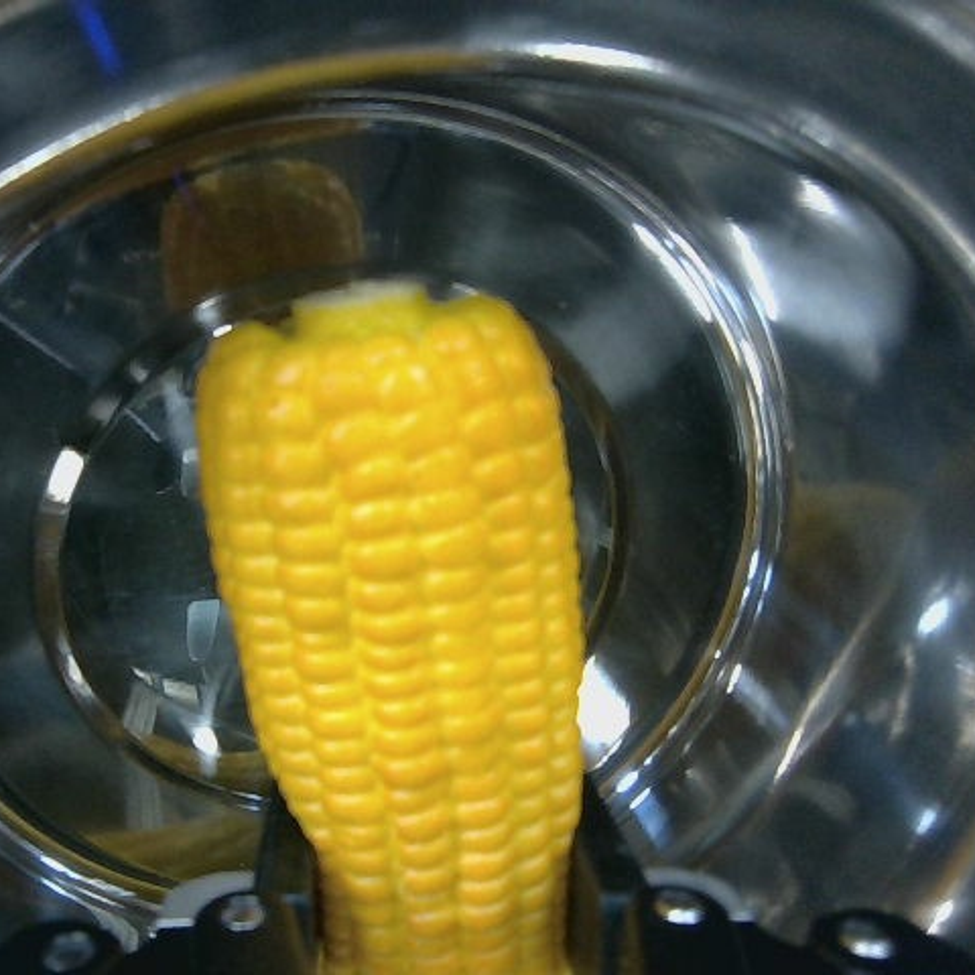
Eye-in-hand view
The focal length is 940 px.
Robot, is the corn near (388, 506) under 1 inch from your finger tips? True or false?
False.
